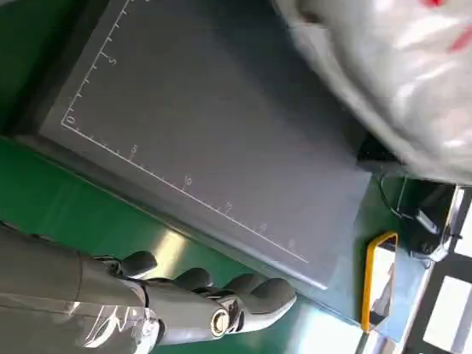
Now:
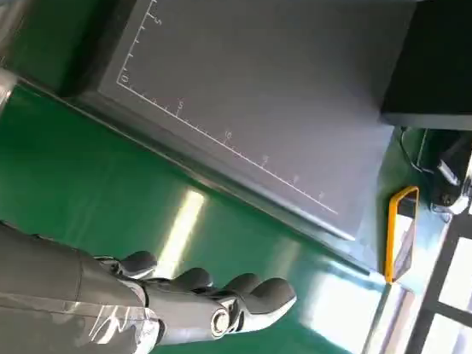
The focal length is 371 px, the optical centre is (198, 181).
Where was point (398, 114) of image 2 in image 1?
[376, 162]
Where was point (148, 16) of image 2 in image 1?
[102, 55]
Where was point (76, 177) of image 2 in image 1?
[20, 218]
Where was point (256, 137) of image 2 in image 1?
[220, 183]
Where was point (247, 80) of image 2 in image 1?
[212, 124]
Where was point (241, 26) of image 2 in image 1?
[206, 69]
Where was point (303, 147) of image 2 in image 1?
[272, 194]
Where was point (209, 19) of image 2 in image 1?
[171, 60]
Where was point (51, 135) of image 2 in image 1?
out of view
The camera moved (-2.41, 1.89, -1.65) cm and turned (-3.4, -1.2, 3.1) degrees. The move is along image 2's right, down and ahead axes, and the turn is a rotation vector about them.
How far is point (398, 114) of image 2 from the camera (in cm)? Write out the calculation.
In image 1: (376, 162)
Lens distortion: small
Without the rotation = (376, 162) rotated by (3.4, 1.2, -3.1) degrees = (385, 130)
Parallax in y = 130 - 114 = 16 px
Pixels from centre = 130 - 181 = -51 px
Depth = (focal length * move down - pixels from centre * move ahead) / parallax = (371 * 1.89 - (-51) * (-1.65)) / 16 = (701.19 - 84.15) / 16 = 617.04 / 16 = 38.6 cm
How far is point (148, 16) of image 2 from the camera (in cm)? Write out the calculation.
In image 1: (102, 55)
Lens distortion: small
Without the rotation = (102, 55) rotated by (3.4, 1.2, -3.1) degrees = (101, 36)
Parallax in x = 101 - 148 = -47 px
Pixels from centre = 101 - 198 = -97 px
Depth = (focal length * move right - pixels from centre * move ahead) / parallax = (371 * (-2.41) - (-97) * (-1.65)) / (-47) = (-894.11 - 160.05) / (-47) = -1054.16 / (-47) = 22.4 cm
